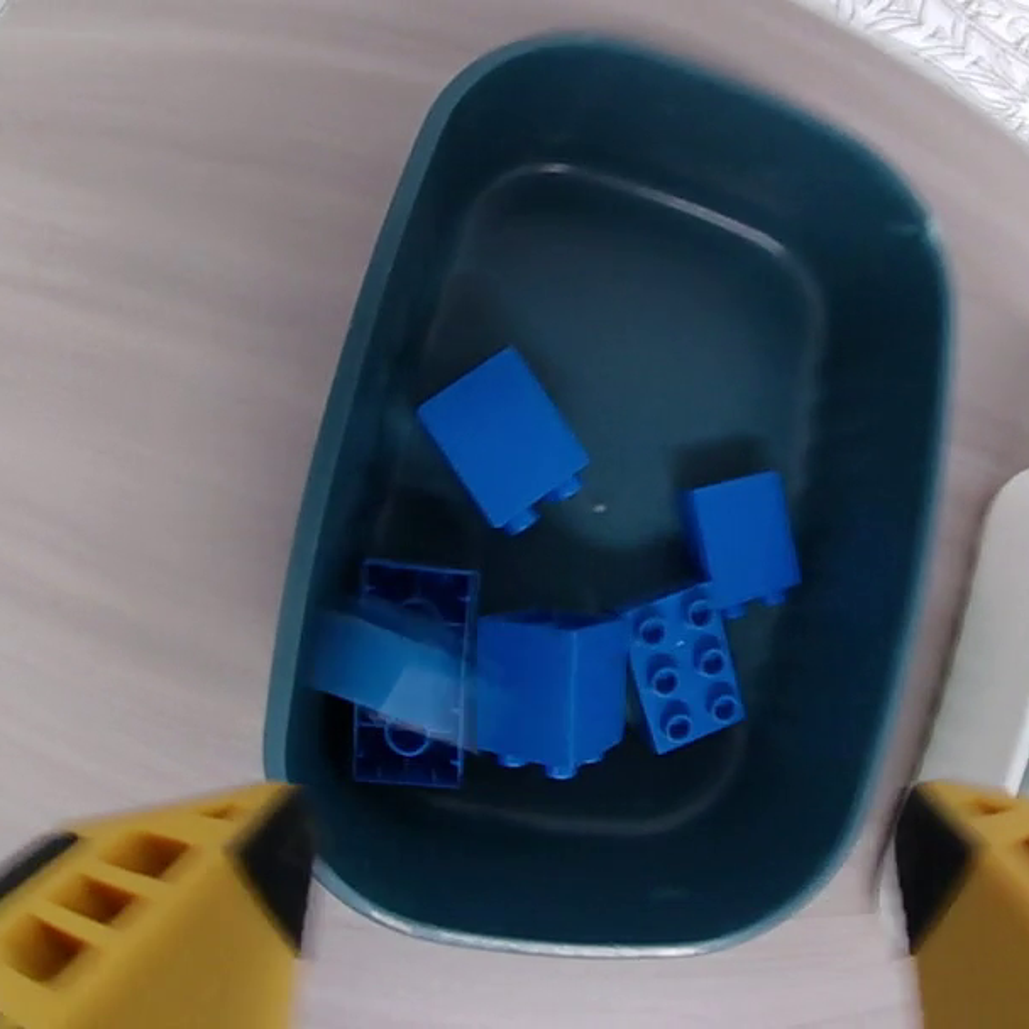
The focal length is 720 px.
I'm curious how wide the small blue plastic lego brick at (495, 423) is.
approximately 3.2 cm
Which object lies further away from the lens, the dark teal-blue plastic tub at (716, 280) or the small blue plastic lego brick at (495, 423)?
the dark teal-blue plastic tub
